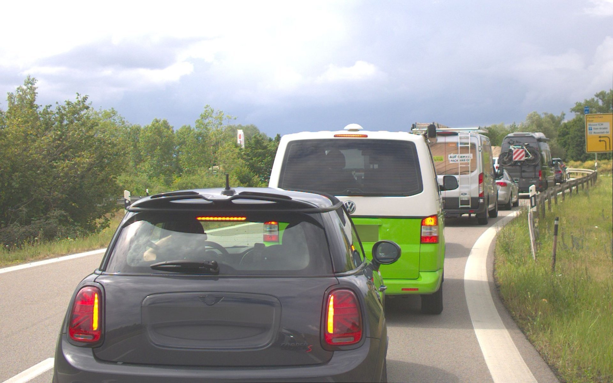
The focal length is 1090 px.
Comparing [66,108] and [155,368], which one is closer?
[155,368]

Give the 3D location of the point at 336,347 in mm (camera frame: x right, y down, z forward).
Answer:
(154, 756, 5217)

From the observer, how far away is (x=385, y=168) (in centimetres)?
1077

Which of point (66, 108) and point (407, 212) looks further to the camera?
point (66, 108)

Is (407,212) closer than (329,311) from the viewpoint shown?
No

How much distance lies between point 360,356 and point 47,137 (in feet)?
95.1

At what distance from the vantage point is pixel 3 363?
8.72m

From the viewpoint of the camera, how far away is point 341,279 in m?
5.30

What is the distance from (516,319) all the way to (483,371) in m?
2.96

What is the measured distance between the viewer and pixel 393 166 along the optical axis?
43.0 feet

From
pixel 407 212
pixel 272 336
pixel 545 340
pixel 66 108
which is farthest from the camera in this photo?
pixel 66 108

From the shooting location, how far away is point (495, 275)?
15938 mm

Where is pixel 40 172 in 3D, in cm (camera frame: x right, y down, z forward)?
(-713, -41, 2948)

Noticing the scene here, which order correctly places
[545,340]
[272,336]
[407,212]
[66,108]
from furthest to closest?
[66,108] → [407,212] → [545,340] → [272,336]

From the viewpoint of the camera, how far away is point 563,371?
8.64 metres

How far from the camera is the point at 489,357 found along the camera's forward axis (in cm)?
900

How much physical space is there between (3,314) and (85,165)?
64.0 ft

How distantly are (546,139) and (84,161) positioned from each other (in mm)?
23742

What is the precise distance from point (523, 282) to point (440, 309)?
3355 mm

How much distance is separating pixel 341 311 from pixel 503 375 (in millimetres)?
3321

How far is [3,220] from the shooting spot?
31.0 meters

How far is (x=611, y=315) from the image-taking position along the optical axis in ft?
37.4

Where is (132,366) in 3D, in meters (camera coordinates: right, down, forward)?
(-0.83, 0.86, 5.26)
